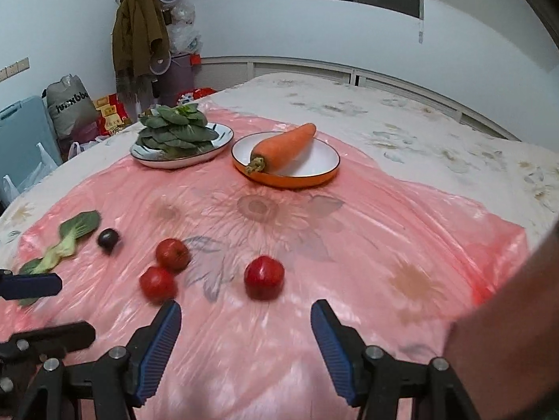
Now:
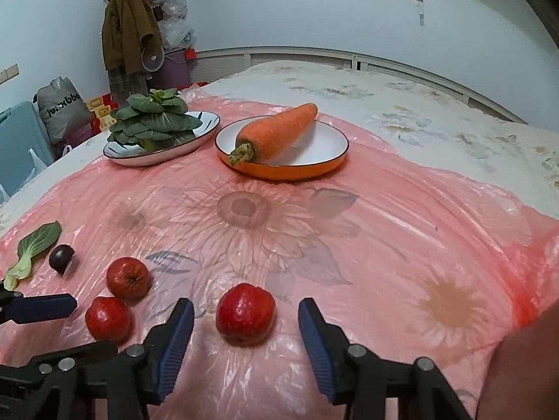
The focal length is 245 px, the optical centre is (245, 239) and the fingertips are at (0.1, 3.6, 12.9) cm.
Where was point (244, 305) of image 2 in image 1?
[265, 269]
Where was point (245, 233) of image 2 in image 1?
[260, 226]
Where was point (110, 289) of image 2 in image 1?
[159, 261]
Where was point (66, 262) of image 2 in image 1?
[115, 243]
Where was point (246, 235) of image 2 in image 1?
[260, 226]
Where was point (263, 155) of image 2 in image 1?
[271, 167]
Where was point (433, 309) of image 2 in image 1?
[398, 284]
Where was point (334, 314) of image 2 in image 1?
[324, 280]
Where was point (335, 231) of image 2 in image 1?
[326, 226]
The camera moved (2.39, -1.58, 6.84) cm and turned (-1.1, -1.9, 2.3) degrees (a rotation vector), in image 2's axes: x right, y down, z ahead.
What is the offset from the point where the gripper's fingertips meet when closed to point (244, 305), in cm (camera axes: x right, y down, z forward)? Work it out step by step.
In image 1: (265, 269)
Lens distortion: small
Without the rotation = (265, 269) rotated by (1.1, 1.9, -2.3) degrees = (274, 263)
Parallax in y = 263 - 305 = -42 px
Pixels from centre = 263 - 239 = 24 px
Depth = (focal length · move down - pixels from centre · move ahead) / parallax = (245 · (-1.58) - 24 · 6.84) / (-42) = (-387.1 - 164.16) / (-42) = -551.26 / (-42) = 13.1 cm
Right of the camera = (x - centre x) · depth / focal length = (244 - 245) · 13.1 / 245 = -0.1 cm
Down from the camera = (y - centre y) · depth / focal length = (305 - 239) · 13.1 / 245 = 3.5 cm
From the fingertips = (right, down, depth) - fingertips = (-0.1, 3.5, 13.1) - (0.1, 3.6, 12.9) = (-0.2, -0.1, 0.2) cm
Between the fingers? yes
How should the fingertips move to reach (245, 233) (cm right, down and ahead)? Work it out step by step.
In image 1: (260, 226)
Lens distortion: small
Without the rotation = (260, 226) rotated by (1.1, 1.9, -2.3) degrees = (268, 220)
Parallax in x = 268 - 245 = 23 px
Pixels from centre = 268 - 245 = 23 px
Depth = (focal length · move right - pixels from centre · move ahead) / parallax = (245 · 2.39 - 23 · 6.84) / 23 = (585.55 - 157.32) / 23 = 428.23 / 23 = 18.6 cm
Right of the camera = (x - centre x) · depth / focal length = (245 - 245) · 18.6 / 245 = 0.0 cm
Down from the camera = (y - centre y) · depth / focal length = (233 - 239) · 18.6 / 245 = -0.5 cm
From the fingertips = (right, down, depth) - fingertips = (0.0, -0.5, 18.6) - (0.1, 3.6, 12.9) = (-0.1, -4.1, 5.7) cm
Between the fingers? no
